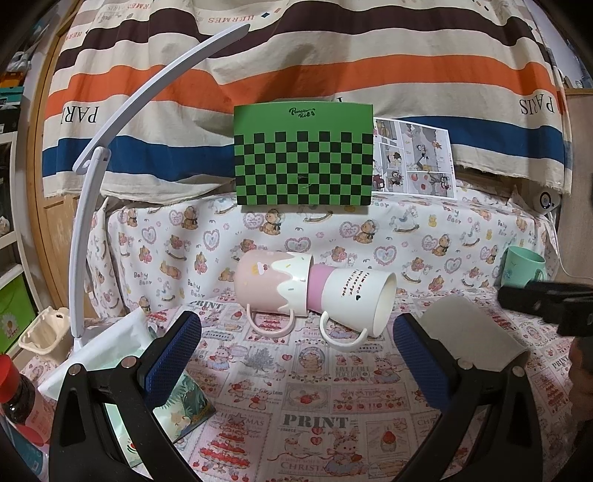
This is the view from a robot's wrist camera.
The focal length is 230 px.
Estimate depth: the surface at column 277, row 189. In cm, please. 27.6 centimeters
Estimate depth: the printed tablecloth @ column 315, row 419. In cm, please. 15.0 centimeters
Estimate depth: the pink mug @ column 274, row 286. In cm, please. 25.9 centimeters
